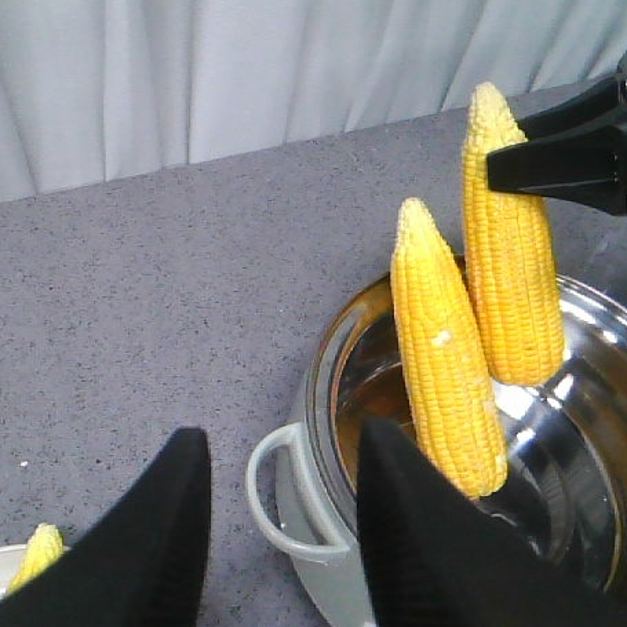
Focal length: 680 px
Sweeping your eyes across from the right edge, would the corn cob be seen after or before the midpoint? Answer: before
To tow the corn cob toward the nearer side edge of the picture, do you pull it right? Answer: yes
